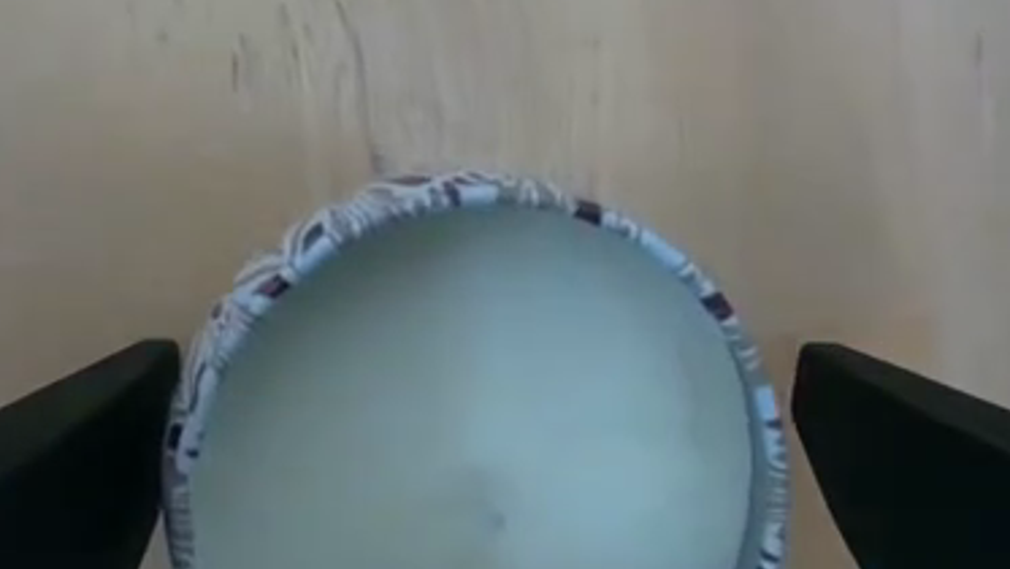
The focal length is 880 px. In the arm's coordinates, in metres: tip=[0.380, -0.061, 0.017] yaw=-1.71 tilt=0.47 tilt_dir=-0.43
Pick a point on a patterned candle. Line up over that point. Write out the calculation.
Patterned candle: pixel (477, 448)
Where the gripper would land: (494, 376)
Error right in the picture ~ -0.002 m
Error up in the picture ~ -0.008 m
Picture right, in the arm's axes = (cos(yaw), sin(yaw)) = (cos(-1.71), sin(-1.71)) = (-0.139, -0.990)
Picture up, in the arm's axes = (-sin(yaw), cos(yaw)) = (0.990, -0.139)
Move = error right * picture right + error up * picture up = -0.002 * (-0.139, -0.990) + (-0.008) * (0.990, -0.139) = (-0.008, 0.003) m
Target = tip + move = (0.380, -0.061) + (-0.008, 0.003) = (0.372, -0.058) m
Length of the move = sqrt((-0.008)**2 + 0.003**2) = 0.009 m
Lined up before moving (within 0.02 m)? 0.009 < 0.02, so yes
